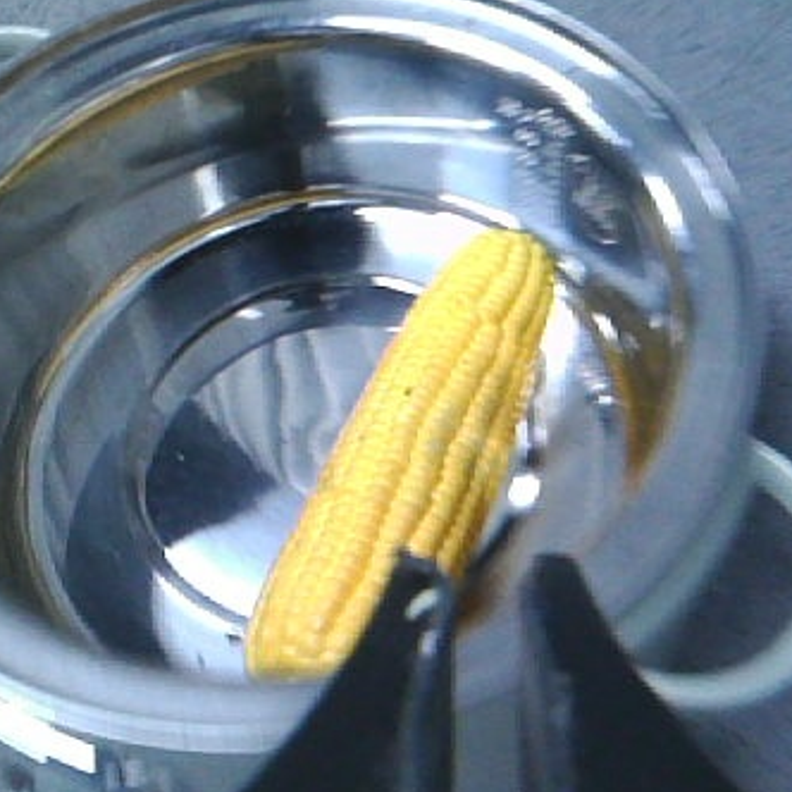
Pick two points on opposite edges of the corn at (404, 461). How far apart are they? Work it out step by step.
Actual size ≈ 4.6 cm
Opposite edges: (343, 429), (489, 505)
Size in pixels = sqrt((489 - 343)^2 + (505 - 429)^2) = 165 px
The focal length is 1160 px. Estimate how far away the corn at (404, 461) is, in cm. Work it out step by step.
Distance from the camera = focal length * actual size / size in pixels = 1160 * 4.6 / 165 = 32.3 cm
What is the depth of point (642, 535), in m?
0.260
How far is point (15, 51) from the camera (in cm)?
36.9
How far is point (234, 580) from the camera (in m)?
0.364
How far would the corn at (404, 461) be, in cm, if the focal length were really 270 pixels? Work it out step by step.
Distance from the camera = focal length * actual size / size in pixels = 270 * 4.6 / 165 = 7.5 cm
